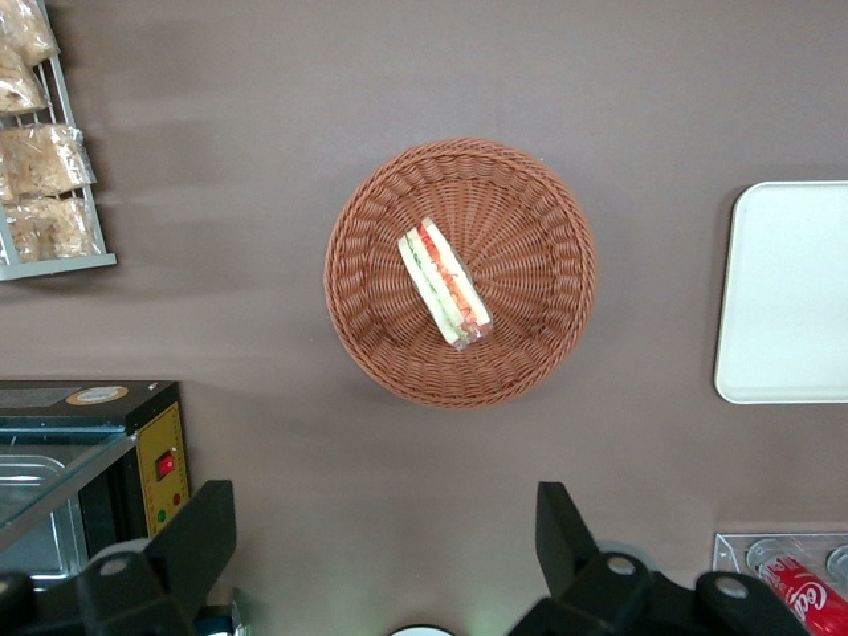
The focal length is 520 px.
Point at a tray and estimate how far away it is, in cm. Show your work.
Position in the image: (785, 314)
Edge pixels: (781, 182), (781, 403)
Apparent size = 403 - 182 = 221 px
Physical size ~ 26.7 cm
Distance from the camera = focal length * physical size / apparent size = 520 * 26.7 / 221 = 62.8 cm
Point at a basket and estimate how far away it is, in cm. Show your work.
Position in the image: (510, 219)
Edge pixels: (325, 272), (595, 272)
Apparent size = 595 - 325 = 270 px
Physical size ~ 29.1 cm
Distance from the camera = focal length * physical size / apparent size = 520 * 29.1 / 270 = 56.0 cm
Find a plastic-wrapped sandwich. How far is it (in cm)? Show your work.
Position in the image: (440, 277)
Edge pixels: (422, 296), (467, 271)
Apparent size = sqrt((467 - 422)**2 + (296 - 271)**2) = 51 px
Physical size ~ 5.2 cm
Distance from the camera = focal length * physical size / apparent size = 520 * 5.2 / 51 = 53.0 cm
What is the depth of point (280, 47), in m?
0.559
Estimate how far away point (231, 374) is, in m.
0.641
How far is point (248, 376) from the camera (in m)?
0.641
